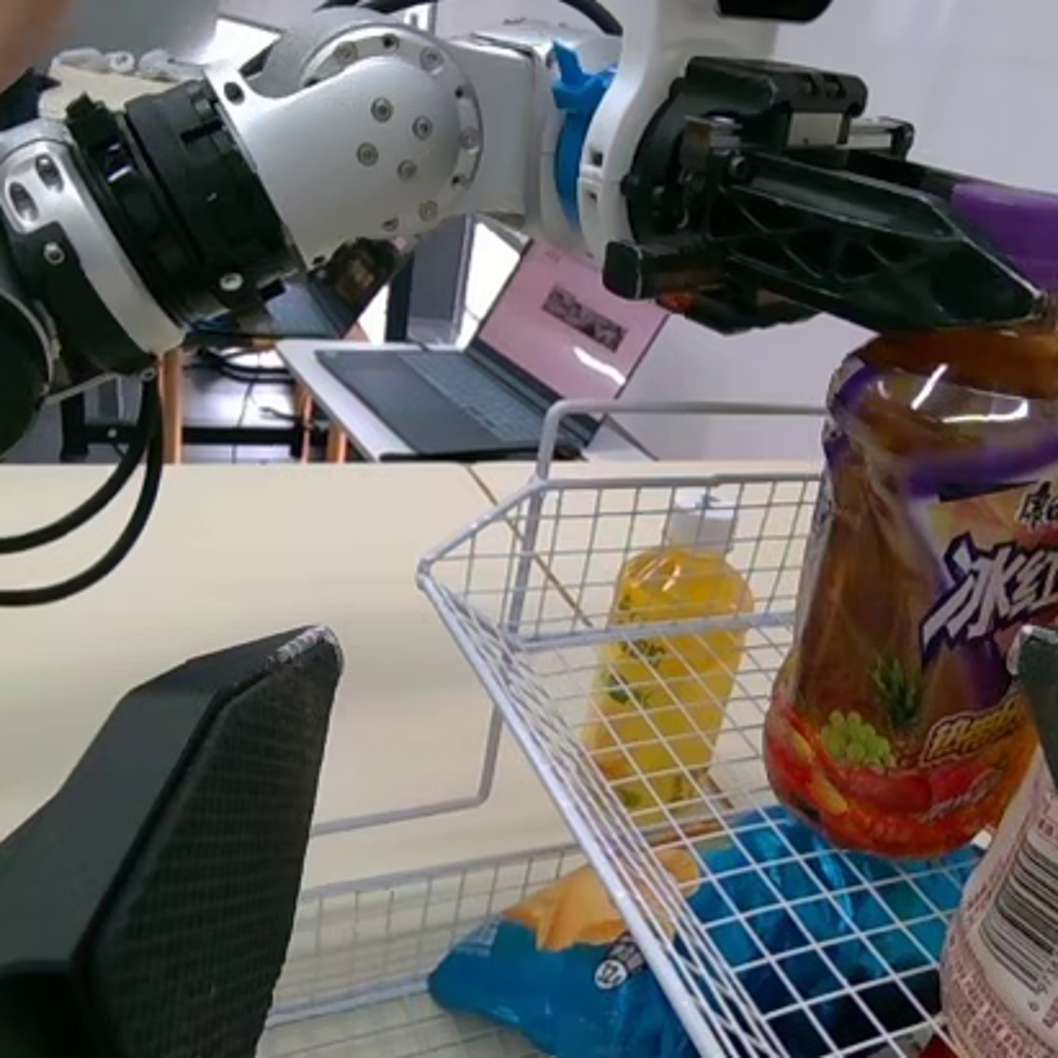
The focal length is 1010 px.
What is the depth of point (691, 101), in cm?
23.3
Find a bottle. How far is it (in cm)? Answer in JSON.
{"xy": [953, 521], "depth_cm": 19.5}
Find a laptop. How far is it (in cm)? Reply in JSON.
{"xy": [577, 353], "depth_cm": 121.2}
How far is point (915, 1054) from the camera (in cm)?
28.2
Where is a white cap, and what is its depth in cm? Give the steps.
Location: (701, 521)
Edges: (669, 517), (735, 524)
Size in pixels = √((735 − 669)² + (524 − 517)²) = 66 px
Actual size ≈ 2.8 cm
Depth = focal length × actual size / size in pixels = 1010 × 2.8 / 66 = 42.8 cm
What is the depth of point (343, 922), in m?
0.384
